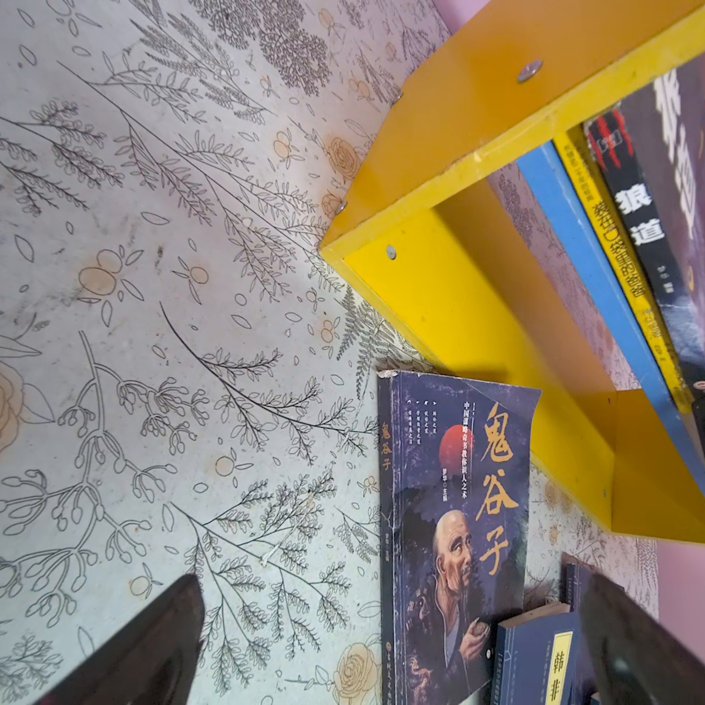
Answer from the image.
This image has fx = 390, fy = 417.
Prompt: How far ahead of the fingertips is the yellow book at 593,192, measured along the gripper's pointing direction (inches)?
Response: approximately 4.7 inches

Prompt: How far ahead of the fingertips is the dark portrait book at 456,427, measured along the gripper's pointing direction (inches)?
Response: approximately 7.2 inches

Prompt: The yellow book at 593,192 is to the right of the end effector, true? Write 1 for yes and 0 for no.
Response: 1

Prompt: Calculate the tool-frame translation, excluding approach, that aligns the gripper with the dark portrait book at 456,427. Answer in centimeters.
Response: 4.9 centimeters to the right, 8.0 centimeters down

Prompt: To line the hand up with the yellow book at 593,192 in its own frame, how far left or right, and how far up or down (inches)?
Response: 3.4 inches to the right, 3.0 inches up

